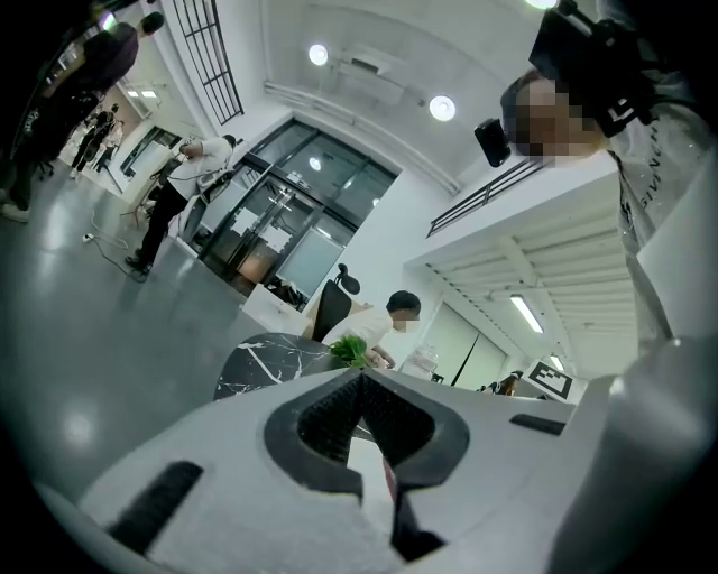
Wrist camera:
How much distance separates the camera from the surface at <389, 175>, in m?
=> 4.00
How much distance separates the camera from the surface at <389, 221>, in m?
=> 3.46
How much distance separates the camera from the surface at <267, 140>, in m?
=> 3.41
